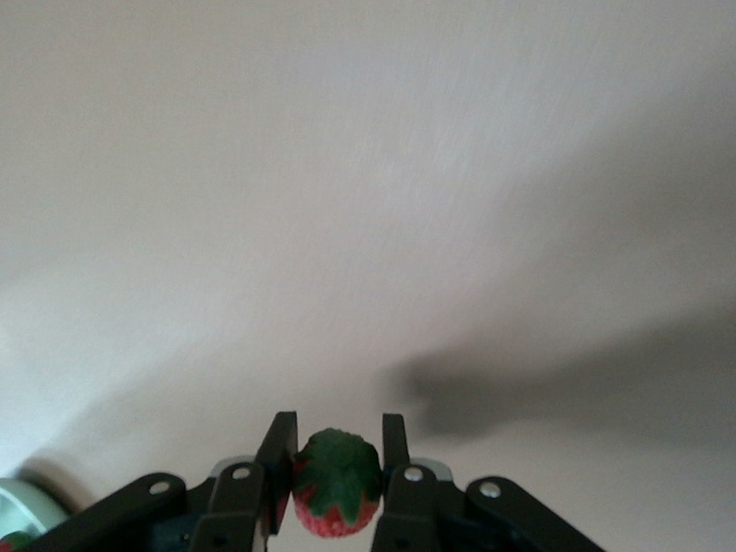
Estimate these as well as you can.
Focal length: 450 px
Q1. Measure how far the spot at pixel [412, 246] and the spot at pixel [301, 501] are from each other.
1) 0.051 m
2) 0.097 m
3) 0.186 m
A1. 2

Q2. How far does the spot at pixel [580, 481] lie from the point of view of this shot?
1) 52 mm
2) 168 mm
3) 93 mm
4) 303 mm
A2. 2

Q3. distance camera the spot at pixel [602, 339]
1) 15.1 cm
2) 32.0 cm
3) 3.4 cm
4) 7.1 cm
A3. 1

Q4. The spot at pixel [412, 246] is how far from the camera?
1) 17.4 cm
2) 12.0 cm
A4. 1

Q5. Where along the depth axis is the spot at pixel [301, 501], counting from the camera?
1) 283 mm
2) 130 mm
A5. 2

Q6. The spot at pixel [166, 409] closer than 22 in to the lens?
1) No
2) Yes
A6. 2

